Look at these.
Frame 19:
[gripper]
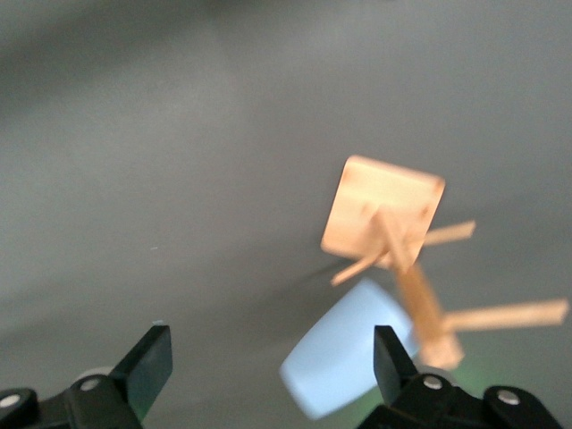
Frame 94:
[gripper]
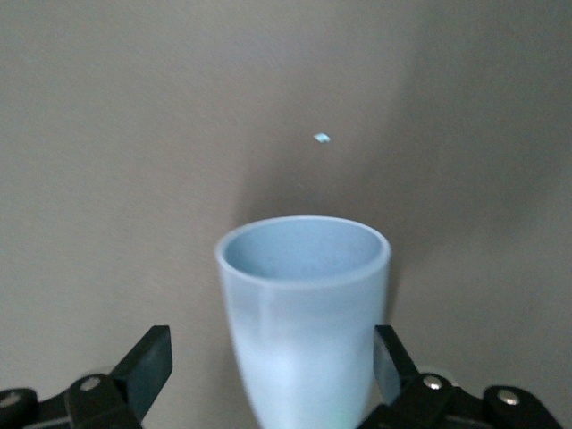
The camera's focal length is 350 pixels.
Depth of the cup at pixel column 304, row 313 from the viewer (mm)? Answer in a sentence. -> The camera is 137 mm from the cup at pixel column 304, row 313.
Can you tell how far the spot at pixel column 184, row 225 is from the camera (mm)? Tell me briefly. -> Depth: 201 mm.
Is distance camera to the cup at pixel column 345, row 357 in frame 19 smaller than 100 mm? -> nope
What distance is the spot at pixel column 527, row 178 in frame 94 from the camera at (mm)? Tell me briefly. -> About 191 mm from the camera.
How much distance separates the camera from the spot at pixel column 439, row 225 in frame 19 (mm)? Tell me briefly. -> Around 570 mm.
